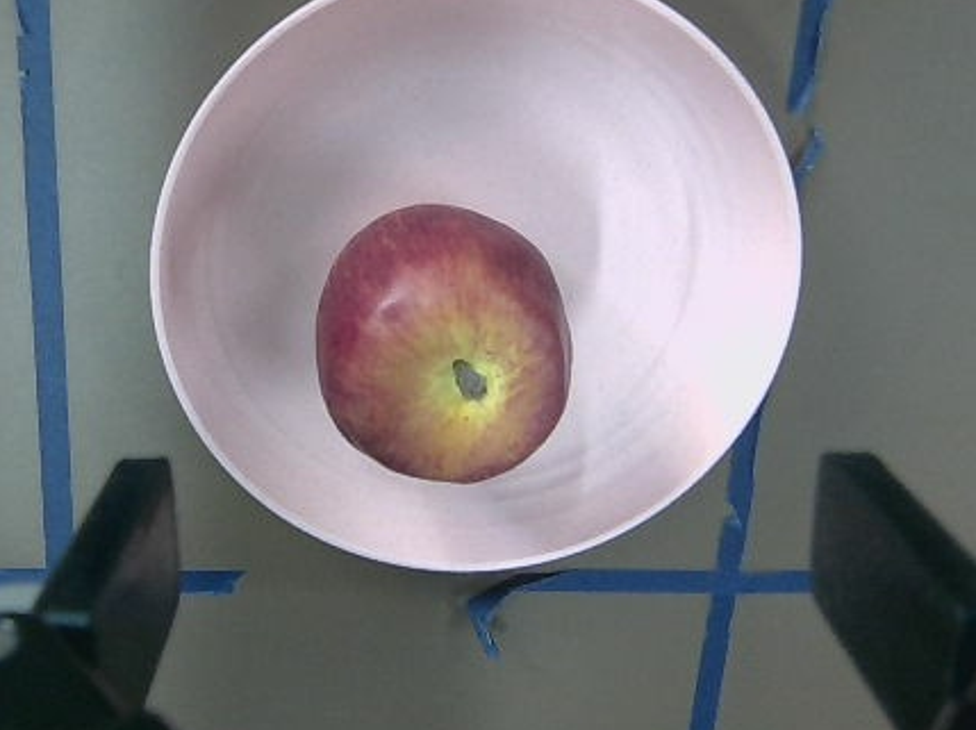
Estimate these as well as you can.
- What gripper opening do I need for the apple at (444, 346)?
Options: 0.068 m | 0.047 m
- 0.068 m
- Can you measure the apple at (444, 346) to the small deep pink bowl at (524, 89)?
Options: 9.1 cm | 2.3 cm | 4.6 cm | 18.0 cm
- 9.1 cm
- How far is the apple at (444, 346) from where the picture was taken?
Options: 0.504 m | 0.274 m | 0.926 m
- 0.274 m
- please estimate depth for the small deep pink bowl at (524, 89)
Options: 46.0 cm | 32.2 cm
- 32.2 cm
